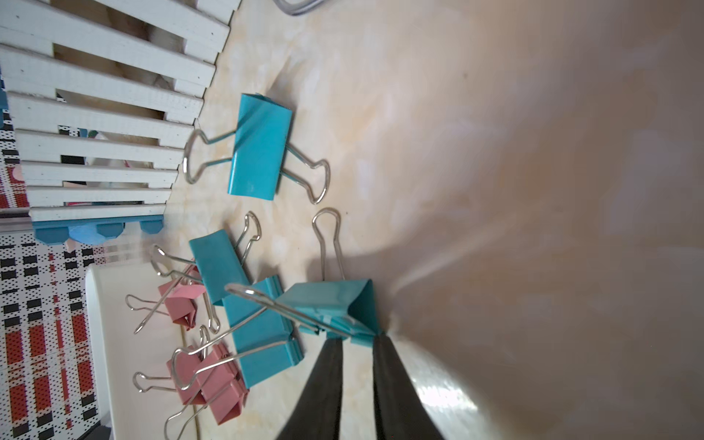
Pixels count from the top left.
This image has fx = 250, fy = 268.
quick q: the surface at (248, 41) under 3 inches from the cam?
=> No.
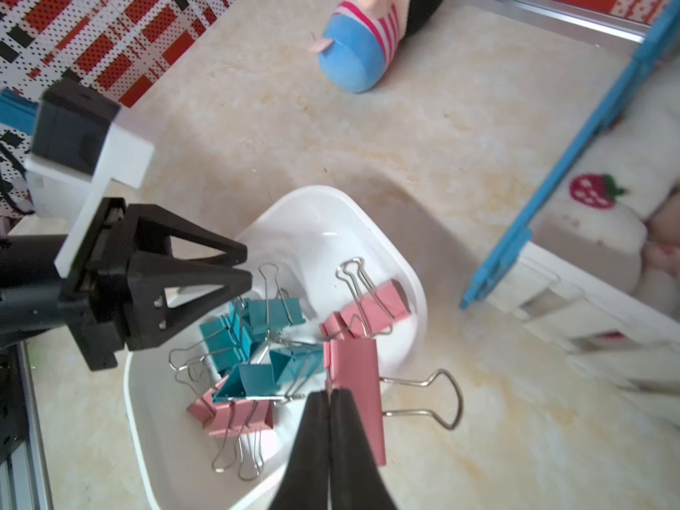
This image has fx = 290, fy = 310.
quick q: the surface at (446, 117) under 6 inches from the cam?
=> No.
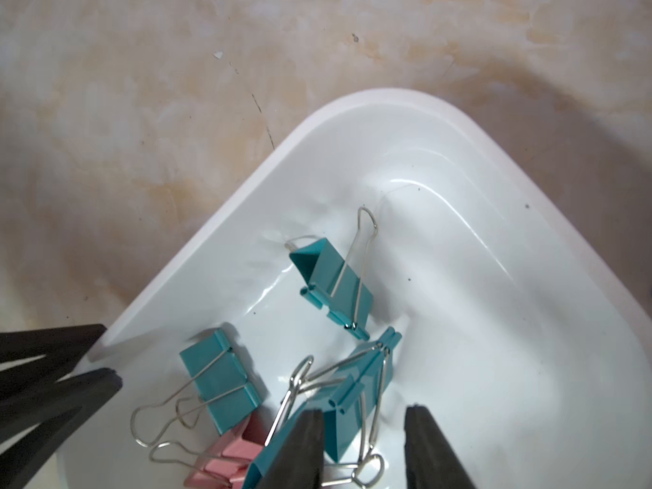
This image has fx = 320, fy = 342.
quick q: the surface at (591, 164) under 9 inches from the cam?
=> Yes.
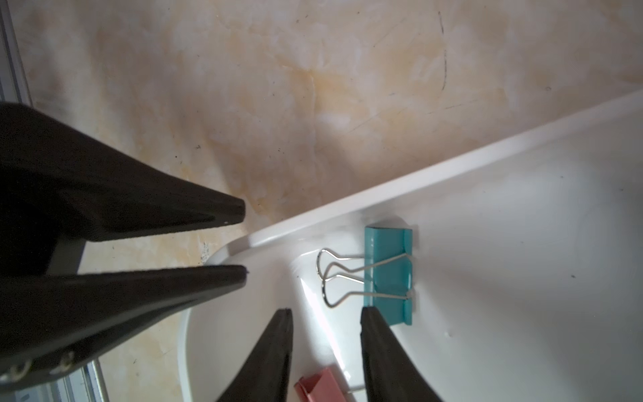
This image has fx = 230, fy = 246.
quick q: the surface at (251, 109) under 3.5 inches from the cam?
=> No.
